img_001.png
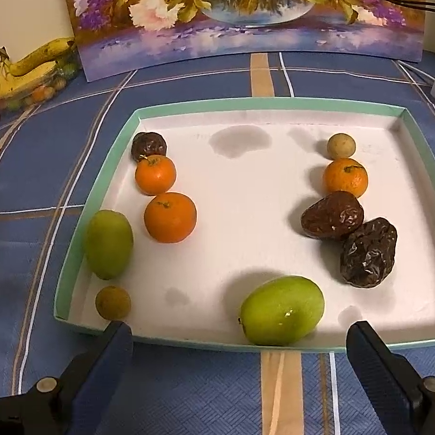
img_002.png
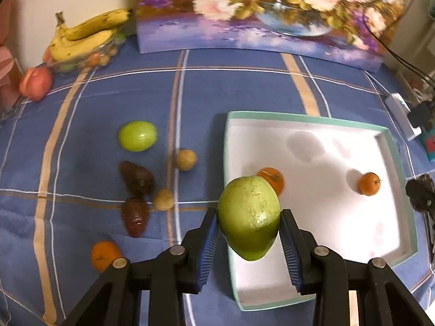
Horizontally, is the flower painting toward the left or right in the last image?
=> right
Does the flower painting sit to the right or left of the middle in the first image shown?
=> left
